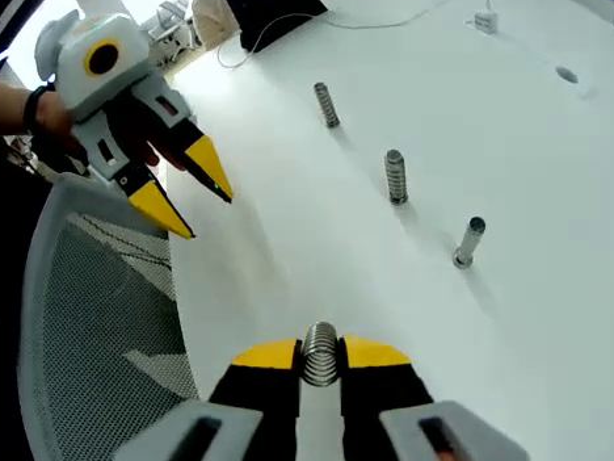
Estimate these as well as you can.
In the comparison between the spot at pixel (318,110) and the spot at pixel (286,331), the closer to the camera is the spot at pixel (286,331).
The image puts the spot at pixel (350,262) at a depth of 22.2cm.
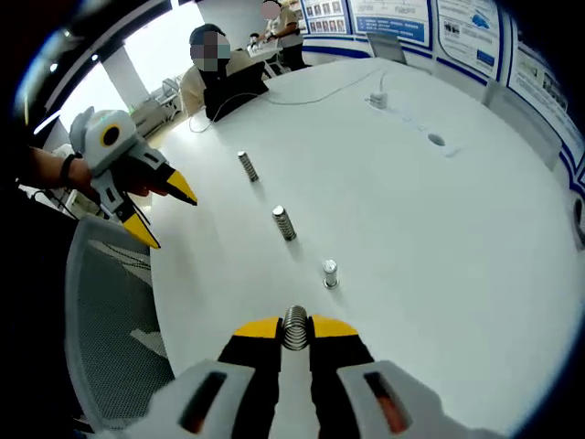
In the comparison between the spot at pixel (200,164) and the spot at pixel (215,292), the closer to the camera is the spot at pixel (215,292).
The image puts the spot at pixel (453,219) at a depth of 20.4cm.
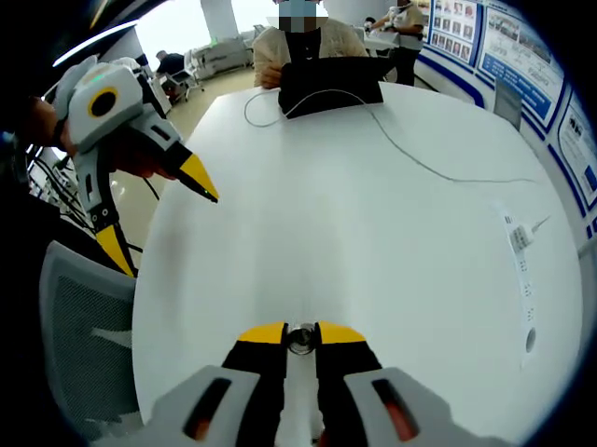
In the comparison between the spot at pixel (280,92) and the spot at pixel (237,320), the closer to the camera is the spot at pixel (237,320).
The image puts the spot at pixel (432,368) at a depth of 13.1cm.
